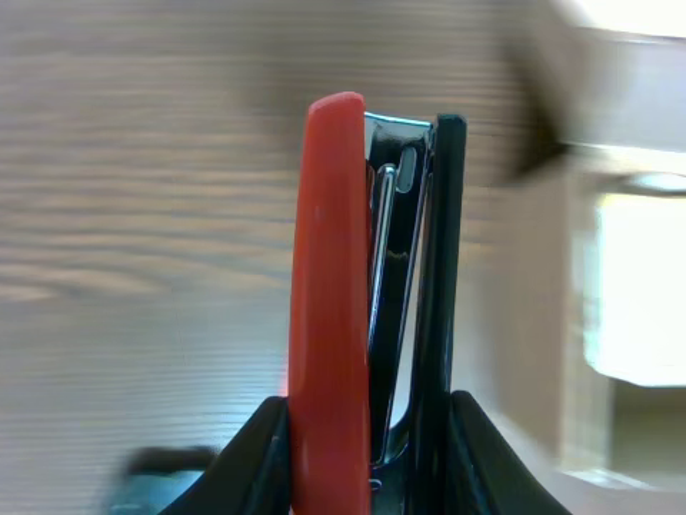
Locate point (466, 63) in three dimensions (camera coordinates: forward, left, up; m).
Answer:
(0.287, -0.077, 0.121)

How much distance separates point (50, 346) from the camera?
27.2cm

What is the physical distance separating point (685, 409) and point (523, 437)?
0.357 feet

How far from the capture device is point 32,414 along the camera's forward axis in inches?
10.67

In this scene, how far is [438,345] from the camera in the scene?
7.8 cm

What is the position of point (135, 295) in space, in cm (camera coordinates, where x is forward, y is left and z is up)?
(27.5, 12.2, -2.2)

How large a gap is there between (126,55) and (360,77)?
0.460ft

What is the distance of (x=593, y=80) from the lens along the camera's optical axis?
0.952 feet

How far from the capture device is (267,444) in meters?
0.072

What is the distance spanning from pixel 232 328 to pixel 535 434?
0.636ft

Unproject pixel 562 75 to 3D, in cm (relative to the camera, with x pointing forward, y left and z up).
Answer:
(29.0, -14.0, 11.6)

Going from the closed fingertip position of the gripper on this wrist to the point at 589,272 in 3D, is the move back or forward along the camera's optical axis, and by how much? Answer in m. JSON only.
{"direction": "forward", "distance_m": 0.092}

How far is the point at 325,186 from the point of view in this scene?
0.256 ft

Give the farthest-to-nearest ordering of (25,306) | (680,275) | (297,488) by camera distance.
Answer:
(25,306) → (680,275) → (297,488)

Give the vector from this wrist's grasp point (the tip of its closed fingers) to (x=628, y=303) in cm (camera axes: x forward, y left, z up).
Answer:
(8.9, -11.4, 1.5)

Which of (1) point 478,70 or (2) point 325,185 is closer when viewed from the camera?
(2) point 325,185

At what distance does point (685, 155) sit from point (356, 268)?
0.316 meters

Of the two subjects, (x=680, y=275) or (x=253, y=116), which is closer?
(x=680, y=275)

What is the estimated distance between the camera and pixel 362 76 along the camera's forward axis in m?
0.284

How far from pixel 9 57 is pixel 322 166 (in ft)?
0.959

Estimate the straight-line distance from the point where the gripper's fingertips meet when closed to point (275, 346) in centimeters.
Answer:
18.9

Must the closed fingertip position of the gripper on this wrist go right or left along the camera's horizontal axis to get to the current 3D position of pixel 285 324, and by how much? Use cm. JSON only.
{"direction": "left", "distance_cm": 3.7}

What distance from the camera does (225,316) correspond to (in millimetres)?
277

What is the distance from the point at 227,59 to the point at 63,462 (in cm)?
25.5

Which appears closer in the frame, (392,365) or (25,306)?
(392,365)

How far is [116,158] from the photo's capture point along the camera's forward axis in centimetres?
27.7

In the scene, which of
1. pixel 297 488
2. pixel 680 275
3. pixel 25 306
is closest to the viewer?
pixel 297 488
